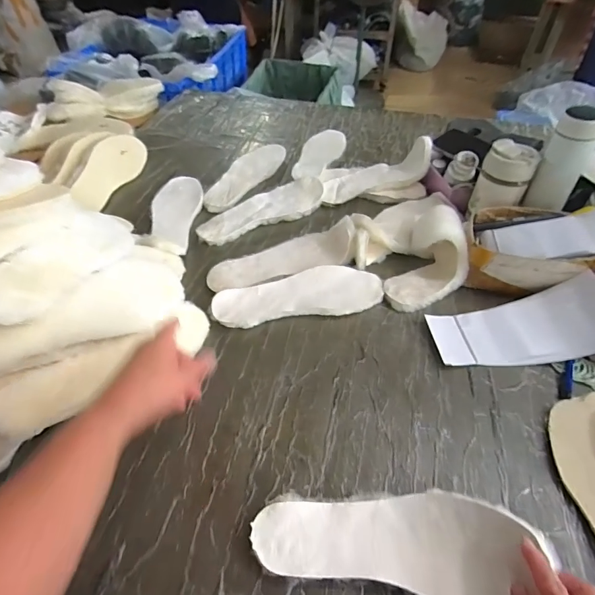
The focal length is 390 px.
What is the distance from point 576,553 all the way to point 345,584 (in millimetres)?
238

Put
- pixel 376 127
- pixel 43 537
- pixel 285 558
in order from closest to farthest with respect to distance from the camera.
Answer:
pixel 43 537 → pixel 285 558 → pixel 376 127

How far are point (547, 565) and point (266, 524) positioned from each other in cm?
25.7

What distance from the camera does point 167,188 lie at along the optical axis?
80.5 centimetres

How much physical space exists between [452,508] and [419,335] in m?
0.247

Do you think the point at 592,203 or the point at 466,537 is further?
the point at 592,203

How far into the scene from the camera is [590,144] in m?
0.601

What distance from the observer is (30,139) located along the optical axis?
0.909 m

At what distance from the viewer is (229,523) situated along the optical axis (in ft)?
1.353

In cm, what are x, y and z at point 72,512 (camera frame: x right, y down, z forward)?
(-17.1, 16.4, 29.6)

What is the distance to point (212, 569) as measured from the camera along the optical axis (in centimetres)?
38.7

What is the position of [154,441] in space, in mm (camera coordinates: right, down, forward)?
(-175, 175, 473)

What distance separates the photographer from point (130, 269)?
1.817 feet

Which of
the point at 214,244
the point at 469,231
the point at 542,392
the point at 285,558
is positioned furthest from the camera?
the point at 214,244

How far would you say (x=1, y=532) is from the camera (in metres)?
0.269

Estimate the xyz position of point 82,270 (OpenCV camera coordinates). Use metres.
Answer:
(-0.277, -0.034, 0.502)

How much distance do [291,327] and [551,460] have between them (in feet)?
1.212

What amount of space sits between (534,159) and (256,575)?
0.706m

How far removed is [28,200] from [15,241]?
0.057 m

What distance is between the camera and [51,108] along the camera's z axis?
0.954 m

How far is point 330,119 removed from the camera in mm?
1062

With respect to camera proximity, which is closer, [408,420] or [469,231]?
[408,420]

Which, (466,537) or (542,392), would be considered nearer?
(466,537)
